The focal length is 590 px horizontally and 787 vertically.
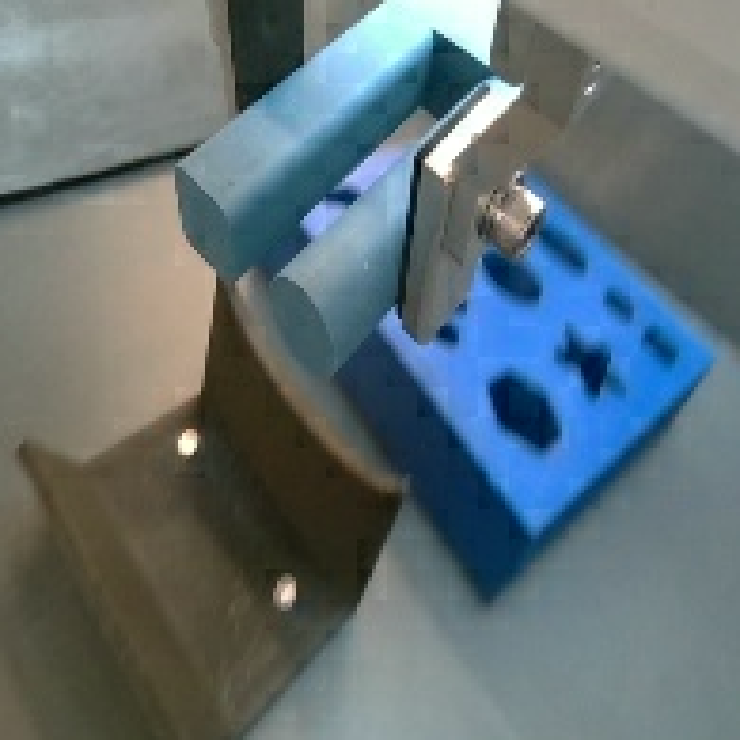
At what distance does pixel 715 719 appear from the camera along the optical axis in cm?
32.4

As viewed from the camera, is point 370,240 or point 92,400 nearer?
point 370,240

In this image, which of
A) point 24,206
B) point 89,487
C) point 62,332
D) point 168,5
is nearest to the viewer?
point 89,487

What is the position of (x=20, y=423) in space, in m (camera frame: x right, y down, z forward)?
(-0.174, 0.020, 0.281)

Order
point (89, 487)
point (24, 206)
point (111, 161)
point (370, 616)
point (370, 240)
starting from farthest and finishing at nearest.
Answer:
point (111, 161) → point (24, 206) → point (370, 616) → point (89, 487) → point (370, 240)

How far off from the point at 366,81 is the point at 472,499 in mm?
192

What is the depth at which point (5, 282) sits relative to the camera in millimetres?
325

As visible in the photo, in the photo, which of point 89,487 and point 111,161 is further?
point 111,161

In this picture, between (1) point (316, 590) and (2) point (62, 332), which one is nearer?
(1) point (316, 590)

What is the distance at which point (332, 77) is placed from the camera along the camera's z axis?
15.0 centimetres

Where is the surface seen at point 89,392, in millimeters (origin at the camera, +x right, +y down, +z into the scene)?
(-150, 9, 303)

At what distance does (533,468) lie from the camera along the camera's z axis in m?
0.306

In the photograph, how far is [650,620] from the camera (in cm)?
34.7

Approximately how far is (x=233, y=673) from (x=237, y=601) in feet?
0.079

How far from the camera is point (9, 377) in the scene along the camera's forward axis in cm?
29.2

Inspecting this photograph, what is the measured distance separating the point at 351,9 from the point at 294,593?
1.535ft

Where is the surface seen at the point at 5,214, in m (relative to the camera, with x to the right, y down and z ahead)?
(-0.233, -0.075, 0.354)

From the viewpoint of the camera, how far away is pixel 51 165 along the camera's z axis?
0.373 m

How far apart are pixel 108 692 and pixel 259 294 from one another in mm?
209

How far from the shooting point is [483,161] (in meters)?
0.115

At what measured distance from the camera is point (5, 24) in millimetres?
355

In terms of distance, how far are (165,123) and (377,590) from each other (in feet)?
0.998

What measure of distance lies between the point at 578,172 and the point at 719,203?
0.118 m
